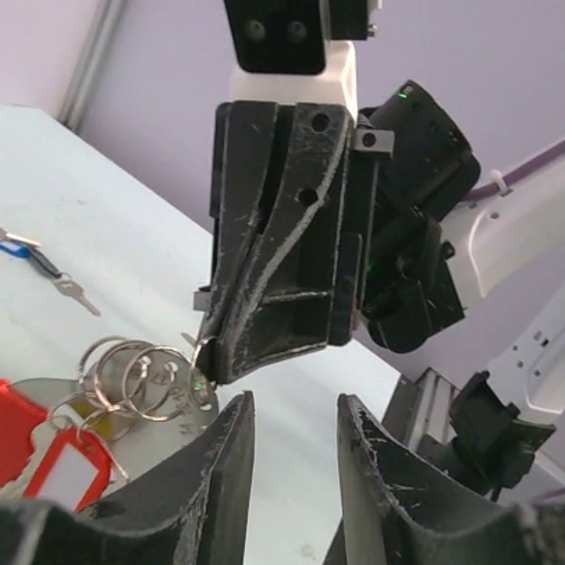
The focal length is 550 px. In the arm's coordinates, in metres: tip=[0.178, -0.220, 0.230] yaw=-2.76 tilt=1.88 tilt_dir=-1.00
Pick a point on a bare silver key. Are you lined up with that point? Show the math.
Bare silver key: pixel (64, 284)
Spot straight below the gripper: below the image
Gap right in the image: about -0.133 m
Gap up in the image: about 0.365 m
Image right, in the arm's axes = (cos(yaw), sin(yaw)) = (cos(-2.76), sin(-2.76)) = (-0.928, -0.372)
Image up, in the arm's axes = (-sin(yaw), cos(yaw)) = (0.372, -0.928)
Move = gap right * image right + gap up * image up = -0.133 * (-0.928, -0.372) + 0.365 * (0.372, -0.928) = (0.259, -0.289) m
Target = tip + move = (0.178, -0.220) + (0.259, -0.289) = (0.437, -0.509) m
Length of the move = sqrt(0.259^2 + (-0.289)^2) = 0.388 m
Lined up (within 0.02 m)? 0.388 >= 0.02, so no
